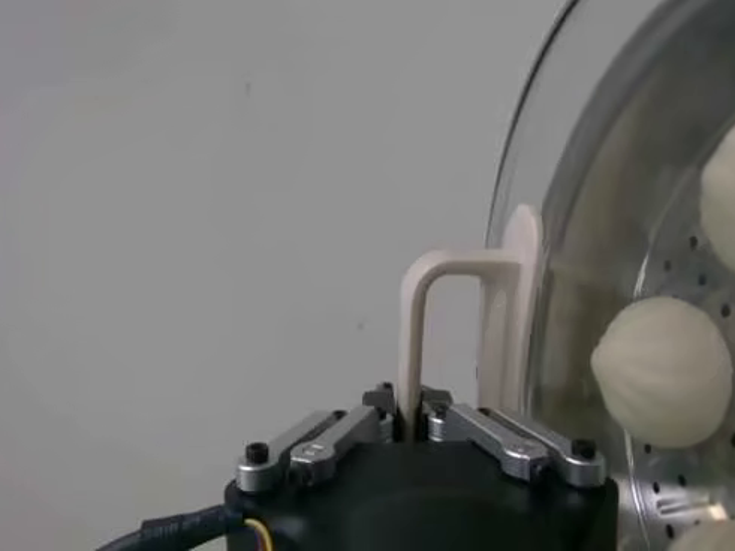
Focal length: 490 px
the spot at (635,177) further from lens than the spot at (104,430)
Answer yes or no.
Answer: no
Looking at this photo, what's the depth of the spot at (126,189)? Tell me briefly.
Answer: I'd estimate 0.481m.
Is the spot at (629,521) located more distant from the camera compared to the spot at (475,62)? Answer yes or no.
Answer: no
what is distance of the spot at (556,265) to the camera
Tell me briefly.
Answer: The camera is 0.306m from the spot at (556,265).
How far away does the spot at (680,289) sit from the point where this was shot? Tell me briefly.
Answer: The spot at (680,289) sits about 0.268m away.
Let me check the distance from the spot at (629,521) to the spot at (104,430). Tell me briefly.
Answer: Best guess: 0.499m.
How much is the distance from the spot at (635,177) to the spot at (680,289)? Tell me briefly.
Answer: 0.068m
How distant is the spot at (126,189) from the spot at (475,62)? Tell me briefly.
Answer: Just about 0.361m.
